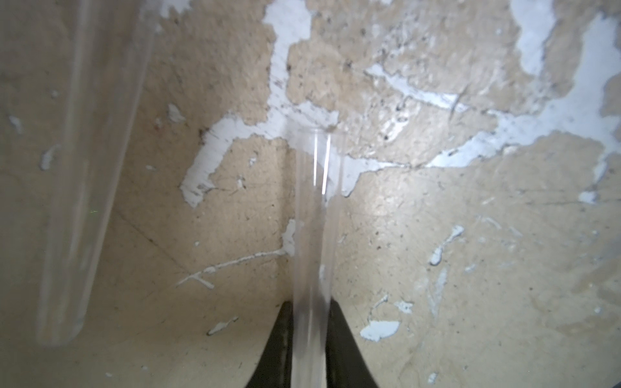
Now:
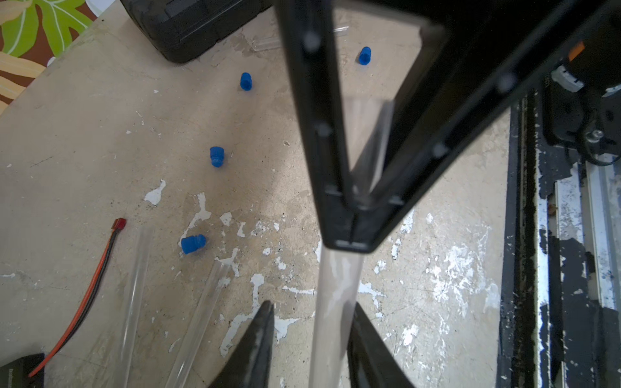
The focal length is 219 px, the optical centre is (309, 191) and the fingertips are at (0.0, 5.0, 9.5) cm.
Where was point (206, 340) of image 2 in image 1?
[141, 164]
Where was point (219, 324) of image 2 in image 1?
[169, 132]
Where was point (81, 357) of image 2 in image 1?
out of view
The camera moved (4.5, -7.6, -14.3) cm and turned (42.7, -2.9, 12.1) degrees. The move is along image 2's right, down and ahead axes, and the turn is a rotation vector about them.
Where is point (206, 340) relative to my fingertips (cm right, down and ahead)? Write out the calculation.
Match in image 1: (141, 164)
Lens distortion: small
Corrected for the turn = (141, 164) rotated by (-42.7, 2.9, -12.1) degrees = (130, 394)
Parallax in x = 130 − 206 = -76 px
Pixels from centre = 130 − 309 = -179 px
Depth = (focal length × move right − pixels from centre × move ahead) ÷ parallax = (219 × 4.5 − (-179) × (-14.3)) ÷ (-76) = (985.5 − 2559.7) ÷ (-76) = -1574.2 ÷ (-76) = 20.7 cm
Right of the camera ≈ -9.8 cm
Down from the camera ≈ 13.3 cm
Offset = (right, down, depth) − fingertips = (-9.8, 13.3, 20.7) − (0.0, 5.0, 9.5) = (-9.8, 8.3, 11.2) cm
Is that point where the fingertips would close? no
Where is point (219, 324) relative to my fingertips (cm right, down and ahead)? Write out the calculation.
Match in image 1: (169, 132)
Lens distortion: small
Corrected for the turn = (169, 132) rotated by (-42.7, 2.9, -12.1) degrees = (175, 339)
Parallax in x = 175 − 219 = -44 px
Pixels from centre = 175 − 309 = -134 px
Depth = (focal length × move right − pixels from centre × move ahead) ÷ parallax = (219 × 4.5 − (-134) × (-14.3)) ÷ (-44) = (985.5 − 1916.2) ÷ (-44) = -930.7 ÷ (-44) = 21.2 cm
Right of the camera ≈ -8.8 cm
Down from the camera ≈ 12.2 cm
Offset = (right, down, depth) − fingertips = (-8.8, 12.2, 21.2) − (0.0, 5.0, 9.5) = (-8.8, 7.2, 11.7) cm
Is that point where the fingertips would close? no
